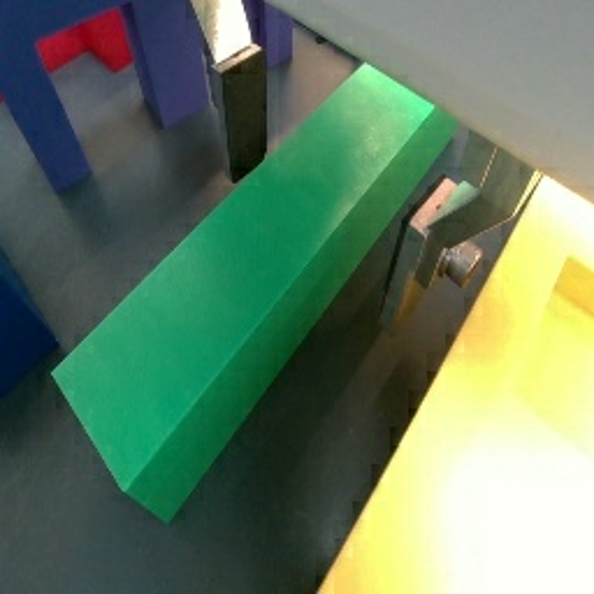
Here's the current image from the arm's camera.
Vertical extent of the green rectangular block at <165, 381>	0.037 m
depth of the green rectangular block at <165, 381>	0.101 m
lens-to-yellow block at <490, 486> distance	0.072 m
